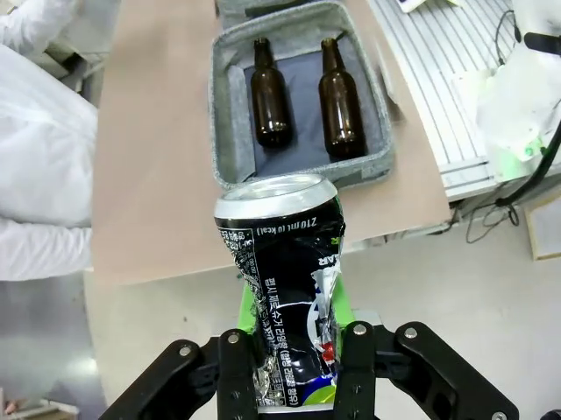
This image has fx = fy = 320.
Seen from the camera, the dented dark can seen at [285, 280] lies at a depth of 12.0 cm.
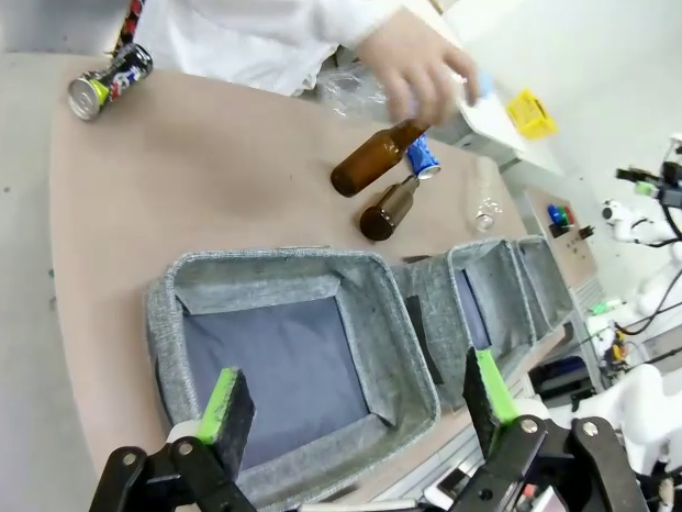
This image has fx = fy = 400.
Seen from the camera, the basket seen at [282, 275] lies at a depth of 43.9 cm.
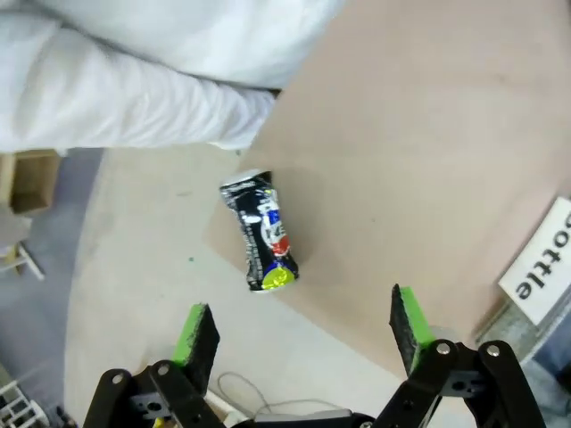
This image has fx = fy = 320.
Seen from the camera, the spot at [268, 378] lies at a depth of 147.2 cm.
